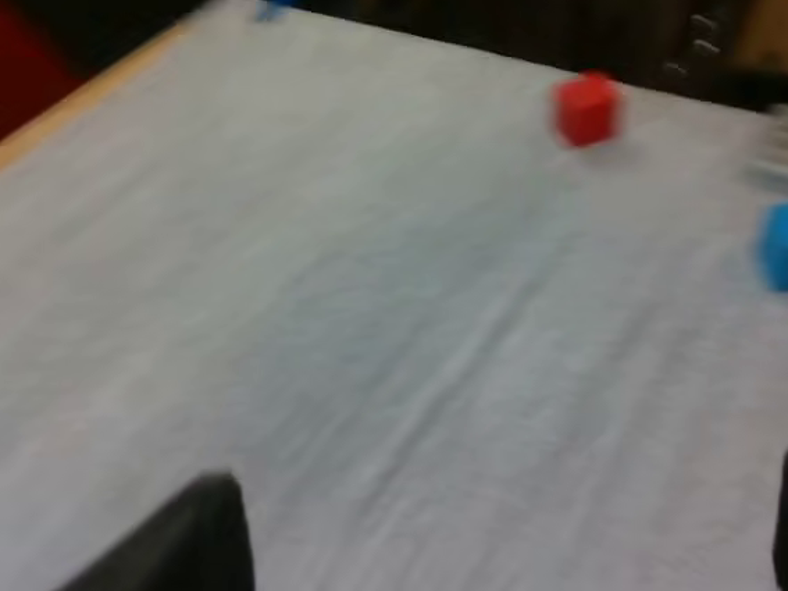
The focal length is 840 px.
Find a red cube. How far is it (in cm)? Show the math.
Position in the image: (584, 110)
Endpoints: (553, 109), (620, 109)
Size in the image = 620 − 553 = 67 px
Physical size ≈ 4.5 cm
Depth = focal length × physical size / size in the image = 840 × 4.5 / 67 = 56.4 cm
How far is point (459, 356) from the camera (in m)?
0.46
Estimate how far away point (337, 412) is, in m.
0.44
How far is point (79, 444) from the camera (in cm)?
44.0
